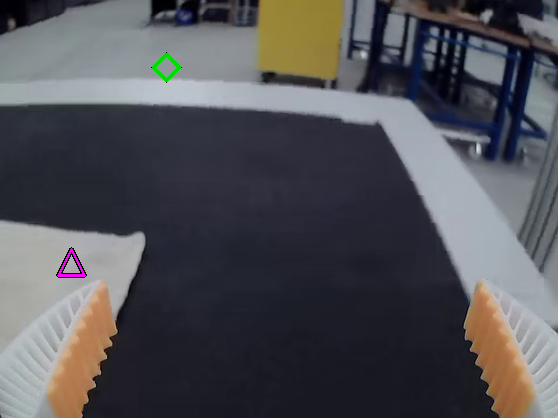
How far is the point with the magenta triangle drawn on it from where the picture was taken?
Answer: 42.4 cm
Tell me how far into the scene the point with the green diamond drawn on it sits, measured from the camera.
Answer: 392.4 cm
